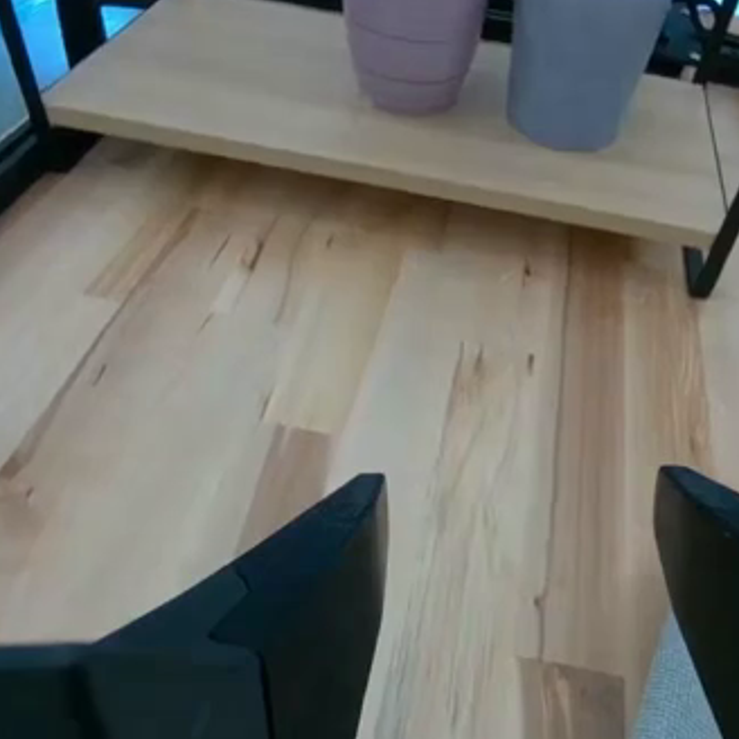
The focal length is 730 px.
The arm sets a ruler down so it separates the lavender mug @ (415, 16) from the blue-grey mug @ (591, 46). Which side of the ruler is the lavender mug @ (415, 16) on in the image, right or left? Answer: left
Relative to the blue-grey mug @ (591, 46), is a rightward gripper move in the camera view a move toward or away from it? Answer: toward
